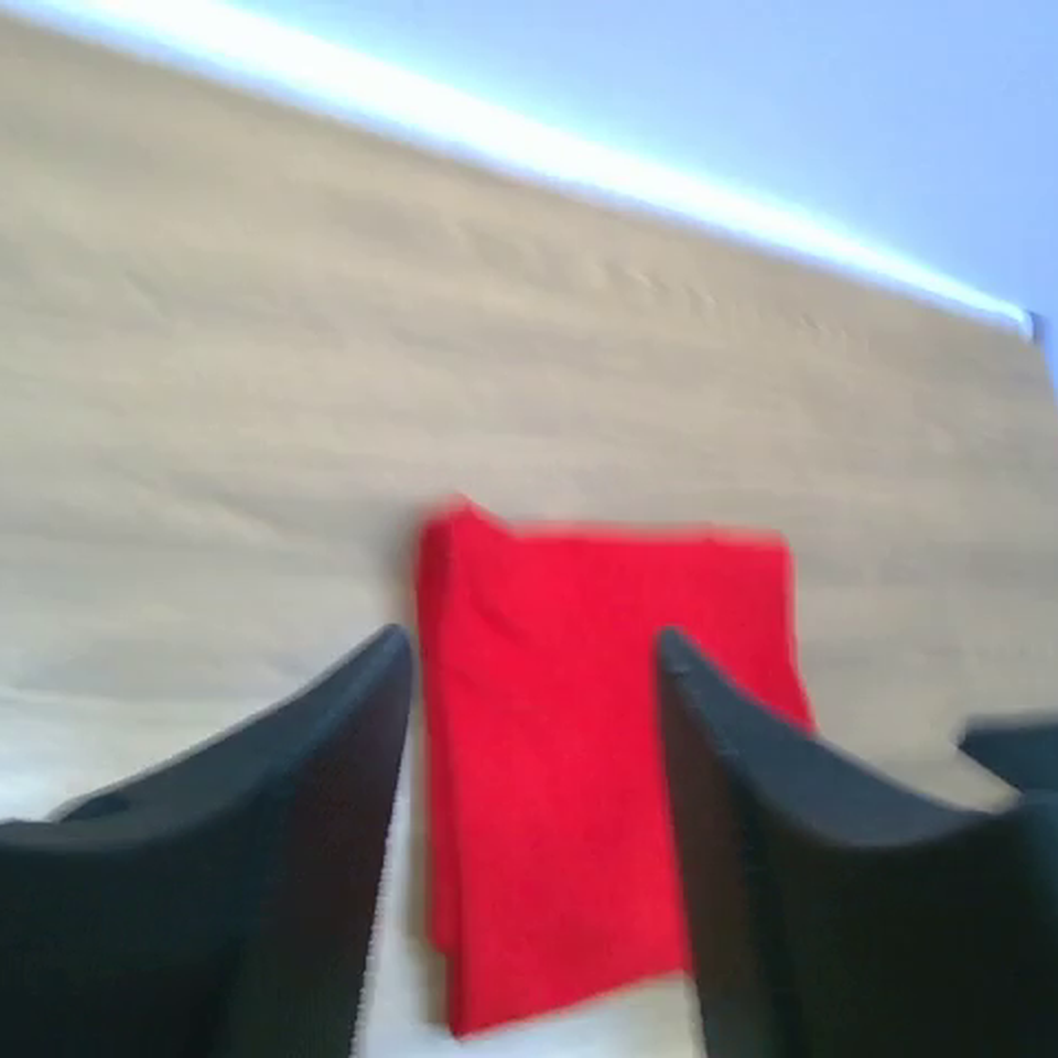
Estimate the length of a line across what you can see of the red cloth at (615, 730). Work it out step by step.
Actual size ≈ 21.2 cm
Endpoints: (607, 528), (626, 982)
Size in the image = √((626 − 607)² + (982 − 528)²) = 454 px
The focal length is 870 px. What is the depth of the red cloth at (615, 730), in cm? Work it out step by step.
Distance = focal length × actual size ÷ size in the image = 870 × 21.2 ÷ 454 = 40.6 cm
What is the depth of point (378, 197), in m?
0.46
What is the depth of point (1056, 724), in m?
0.32
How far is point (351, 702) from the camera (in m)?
0.11
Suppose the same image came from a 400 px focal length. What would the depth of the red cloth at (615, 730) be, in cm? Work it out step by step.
Distance = focal length × actual size ÷ size in the image = 400 × 21.2 ÷ 454 = 18.7 cm
